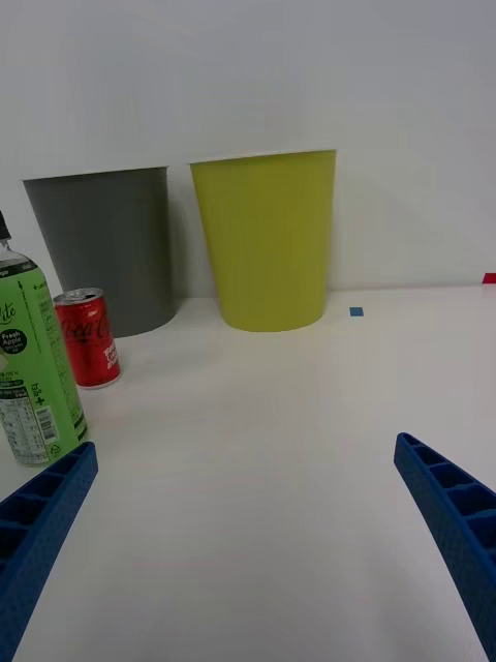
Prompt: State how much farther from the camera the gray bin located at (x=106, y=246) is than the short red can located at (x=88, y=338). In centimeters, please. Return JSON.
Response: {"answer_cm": 10.3}

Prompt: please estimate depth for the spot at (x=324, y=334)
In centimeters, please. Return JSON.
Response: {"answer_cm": 54.8}

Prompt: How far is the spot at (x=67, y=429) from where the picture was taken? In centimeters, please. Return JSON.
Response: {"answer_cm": 34.2}

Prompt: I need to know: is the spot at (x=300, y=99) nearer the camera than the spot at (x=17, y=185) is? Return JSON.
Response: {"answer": true}

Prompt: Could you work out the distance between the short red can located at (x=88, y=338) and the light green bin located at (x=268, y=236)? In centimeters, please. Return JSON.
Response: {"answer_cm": 24.7}

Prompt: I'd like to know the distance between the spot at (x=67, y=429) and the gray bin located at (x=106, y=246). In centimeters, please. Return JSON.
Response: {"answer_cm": 27.9}

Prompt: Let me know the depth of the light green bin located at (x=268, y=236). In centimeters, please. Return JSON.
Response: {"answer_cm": 51.0}

